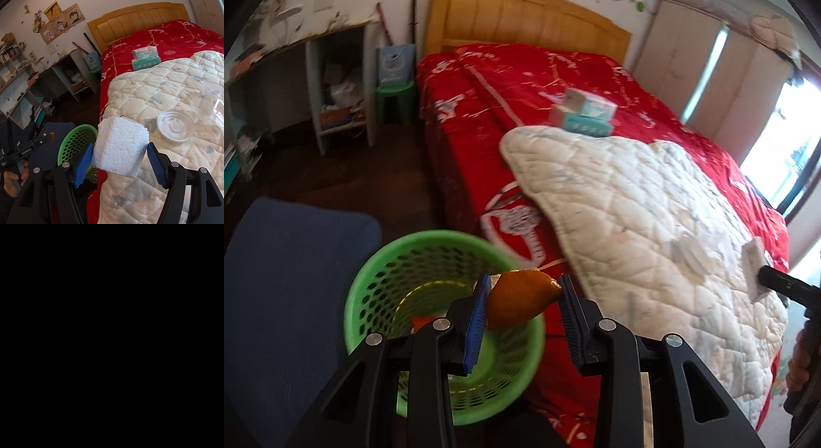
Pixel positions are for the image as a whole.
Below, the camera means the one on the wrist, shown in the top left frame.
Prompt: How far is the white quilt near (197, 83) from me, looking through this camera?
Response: 277 mm

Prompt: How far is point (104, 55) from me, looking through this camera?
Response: 1312 mm

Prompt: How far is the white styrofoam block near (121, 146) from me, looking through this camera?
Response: 105 mm

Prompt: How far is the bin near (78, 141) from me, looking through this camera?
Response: 557 mm

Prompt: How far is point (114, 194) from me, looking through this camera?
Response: 173 mm

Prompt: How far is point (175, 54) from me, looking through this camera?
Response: 495 mm

